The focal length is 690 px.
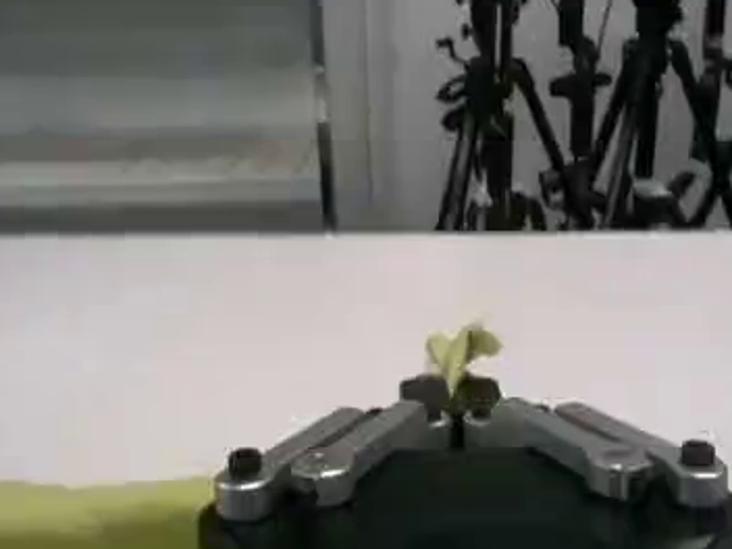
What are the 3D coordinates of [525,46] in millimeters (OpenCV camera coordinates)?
(350, -499, 1465)

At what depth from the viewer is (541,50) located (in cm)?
145.5

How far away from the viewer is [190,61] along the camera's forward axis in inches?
54.45

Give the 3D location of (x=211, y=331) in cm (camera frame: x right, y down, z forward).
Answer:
(-10.2, 3.8, 47.3)

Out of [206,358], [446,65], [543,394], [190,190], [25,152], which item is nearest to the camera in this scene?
[543,394]

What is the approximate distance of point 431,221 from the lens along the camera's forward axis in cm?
164.0

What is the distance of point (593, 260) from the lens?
0.537m

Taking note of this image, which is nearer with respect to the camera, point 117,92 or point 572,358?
point 572,358

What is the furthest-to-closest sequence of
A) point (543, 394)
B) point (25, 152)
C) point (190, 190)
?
point (25, 152), point (190, 190), point (543, 394)

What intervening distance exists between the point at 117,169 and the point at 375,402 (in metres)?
0.923

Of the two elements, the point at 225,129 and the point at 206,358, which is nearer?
the point at 206,358

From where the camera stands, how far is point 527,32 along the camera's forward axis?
4.799 ft

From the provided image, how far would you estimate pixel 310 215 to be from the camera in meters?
1.399

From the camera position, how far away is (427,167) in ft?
5.244

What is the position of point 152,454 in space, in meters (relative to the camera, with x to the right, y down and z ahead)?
(-0.105, 0.089, 0.359)

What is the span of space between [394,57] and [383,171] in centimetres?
25.9

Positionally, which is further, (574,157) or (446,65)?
(446,65)

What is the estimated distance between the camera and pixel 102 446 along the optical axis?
369 millimetres

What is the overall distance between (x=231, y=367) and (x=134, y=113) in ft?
3.751

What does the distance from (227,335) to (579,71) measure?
826 mm

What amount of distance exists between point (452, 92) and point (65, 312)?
92.9 centimetres

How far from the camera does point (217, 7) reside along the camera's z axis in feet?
4.391

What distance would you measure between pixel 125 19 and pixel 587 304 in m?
1.208
